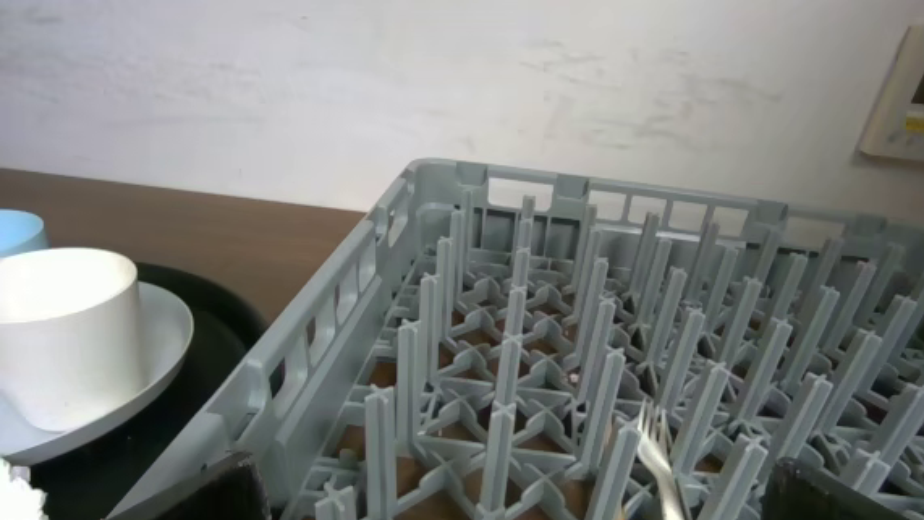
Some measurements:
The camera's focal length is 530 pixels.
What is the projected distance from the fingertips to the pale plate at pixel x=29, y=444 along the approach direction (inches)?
5.7in
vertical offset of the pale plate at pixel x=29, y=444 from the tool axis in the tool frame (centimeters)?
down 12.0cm
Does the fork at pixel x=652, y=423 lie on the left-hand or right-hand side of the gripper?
right
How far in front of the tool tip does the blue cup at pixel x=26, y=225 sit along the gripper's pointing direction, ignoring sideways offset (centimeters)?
23.0cm
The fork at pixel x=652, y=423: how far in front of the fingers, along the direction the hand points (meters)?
0.196m
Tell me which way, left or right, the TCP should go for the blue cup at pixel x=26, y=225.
left
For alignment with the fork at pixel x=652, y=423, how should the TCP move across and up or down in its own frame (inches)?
right 3.4in, then down 5.7in
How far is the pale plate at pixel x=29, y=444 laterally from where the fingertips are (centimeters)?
left 26.0cm
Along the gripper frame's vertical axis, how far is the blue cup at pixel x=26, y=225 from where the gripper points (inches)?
down 1.0in
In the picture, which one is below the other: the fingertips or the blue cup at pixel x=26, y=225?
the fingertips
